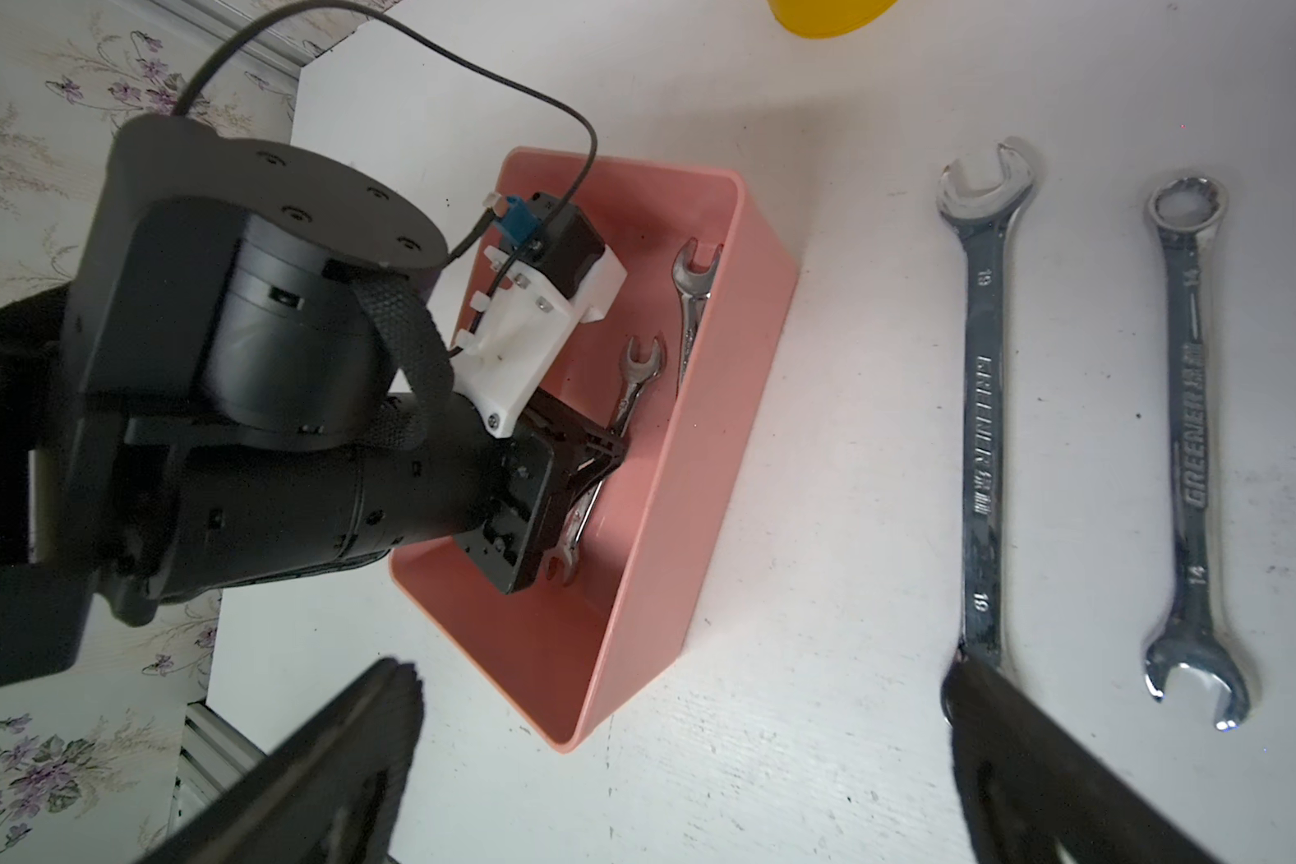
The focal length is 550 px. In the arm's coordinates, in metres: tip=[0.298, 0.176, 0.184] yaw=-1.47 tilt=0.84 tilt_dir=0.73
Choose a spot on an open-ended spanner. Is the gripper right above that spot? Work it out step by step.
Open-ended spanner: pixel (1186, 643)
Where the gripper would land: (891, 568)
Gap right in the image ≈ 0.095 m
Gap up in the image ≈ -0.015 m
Image right, in the arm's axes = (cos(yaw), sin(yaw)) = (cos(-1.47), sin(-1.47)) = (0.101, -0.995)
Image up, in the arm's axes = (-sin(yaw), cos(yaw)) = (0.995, 0.101)
Move = gap right × image right + gap up × image up = 0.095 × (0.101, -0.995) + (-0.015) × (0.995, 0.101) = (-0.005, -0.096) m
New position = tip + move = (0.298, 0.176) + (-0.005, -0.096) = (0.293, 0.080) m
Distance to move = √((-0.005)² + (-0.096)²) = 0.096 m
Lined up (within 0.02 m)? 0.096 ≥ 0.02, so no
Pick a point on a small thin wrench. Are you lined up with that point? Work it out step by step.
Small thin wrench: pixel (693, 284)
Where the gripper would land: (891, 568)
Gap right in the image ≈ -0.096 m
Gap up in the image ≈ 0.137 m
Image right, in the arm's axes = (cos(yaw), sin(yaw)) = (cos(-1.47), sin(-1.47)) = (0.101, -0.995)
Image up, in the arm's axes = (-sin(yaw), cos(yaw)) = (0.995, 0.101)
Move = gap right × image right + gap up × image up = -0.096 × (0.101, -0.995) + 0.137 × (0.995, 0.101) = (0.127, 0.109) m
New position = tip + move = (0.298, 0.176) + (0.127, 0.109) = (0.425, 0.285) m
Distance to move = √(0.127² + 0.109²) = 0.167 m
Lined up (within 0.02 m)? 0.167 ≥ 0.02, so no
